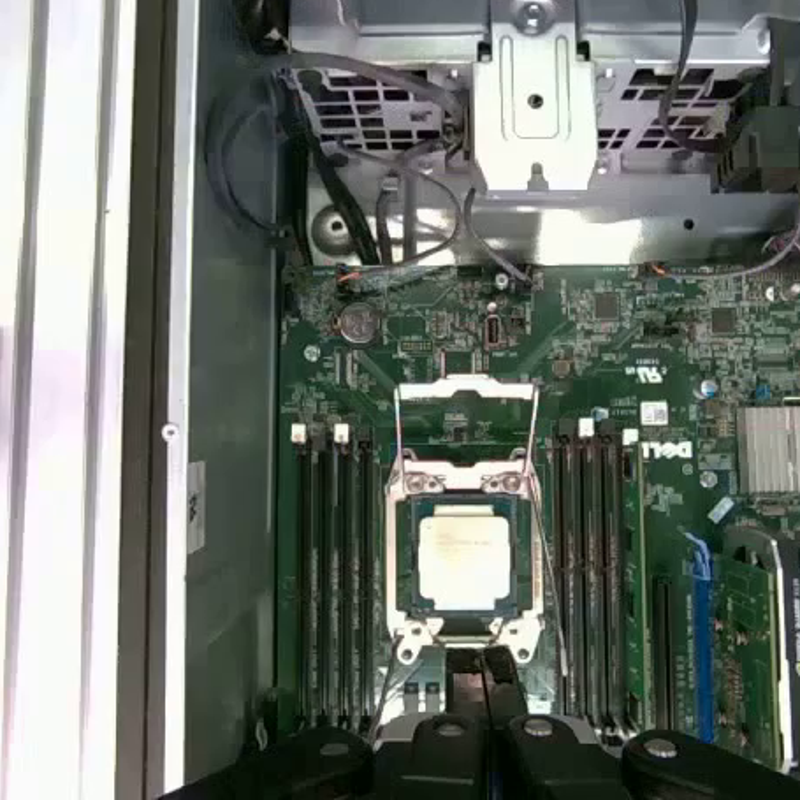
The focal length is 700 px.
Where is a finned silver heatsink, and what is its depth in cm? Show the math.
Pixel: (786, 443)
Edges: (787, 406), (789, 490)
Size in the image = √((789 − 787)² + (490 − 406)²) = 84 px
Actual size ≈ 4.1 cm
Distance = focal length × actual size / size in the image = 700 × 4.1 / 84 = 34.2 cm
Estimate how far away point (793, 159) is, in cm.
28.1
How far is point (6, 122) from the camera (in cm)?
24.1
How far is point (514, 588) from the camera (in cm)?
33.7
